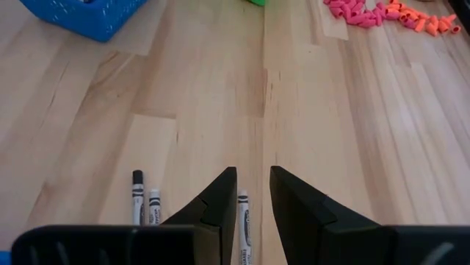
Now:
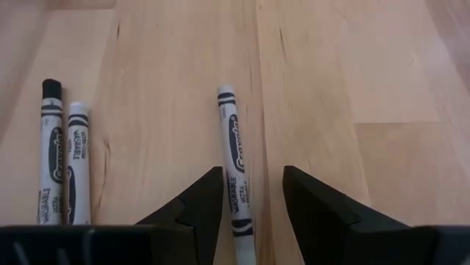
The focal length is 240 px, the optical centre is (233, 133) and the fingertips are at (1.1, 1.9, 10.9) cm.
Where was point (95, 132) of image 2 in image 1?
[164, 209]
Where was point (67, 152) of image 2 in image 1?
[149, 221]
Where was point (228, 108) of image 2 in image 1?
[244, 206]
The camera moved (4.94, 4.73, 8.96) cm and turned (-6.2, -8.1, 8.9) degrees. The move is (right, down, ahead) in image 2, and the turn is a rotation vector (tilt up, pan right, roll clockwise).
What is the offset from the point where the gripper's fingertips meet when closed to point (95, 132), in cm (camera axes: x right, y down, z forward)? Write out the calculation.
Match in image 1: (164, 209)
Lens distortion: small
Corrected for the turn = (164, 209) rotated by (6.2, 8.1, -8.9) degrees = (211, 186)
Shift in x = 211 − 95 = 116 px
Pixels from centre = 211 − 233 = -22 px
Depth = (focal length × move right − pixels from centre × move ahead) / shift = (240 × 4.94 − (-22) × 8.96) / 116 = (1185.6 − (-197.12)) / 116 = 1382.72 / 116 = 11.9 cm
Right of the camera = (x − centre x) × depth / focal length = (95 − 233) × 11.9 / 240 = -6.8 cm
Down from the camera = (y − centre y) × depth / focal length = (132 − 133) × 11.9 / 240 = 0.0 cm
Offset = (right, down, depth) − fingertips = (-6.8, 0.0, 11.9) − (1.1, 1.9, 10.9) = (-7.9, -1.9, 1.0) cm
Between the fingers? no
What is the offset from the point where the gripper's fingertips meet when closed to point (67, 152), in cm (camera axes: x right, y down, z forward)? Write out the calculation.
Match in image 1: (149, 221)
Lens distortion: small
Corrected for the turn = (149, 221) rotated by (6.2, 8.1, -8.9) degrees = (199, 199)
Shift in x = 199 − 67 = 132 px
Pixels from centre = 199 − 233 = -34 px
Depth = (focal length × move right − pixels from centre × move ahead) / shift = (240 × 4.94 − (-34) × 8.96) / 132 = (1185.6 − (-304.64)) / 132 = 1490.24 / 132 = 11.3 cm
Right of the camera = (x − centre x) × depth / focal length = (67 − 233) × 11.3 / 240 = -7.8 cm
Down from the camera = (y − centre y) × depth / focal length = (152 − 133) × 11.3 / 240 = 0.9 cm
Offset = (right, down, depth) − fingertips = (-7.8, 0.9, 11.3) − (1.1, 1.9, 10.9) = (-8.9, -1.0, 0.4) cm
Between the fingers? no
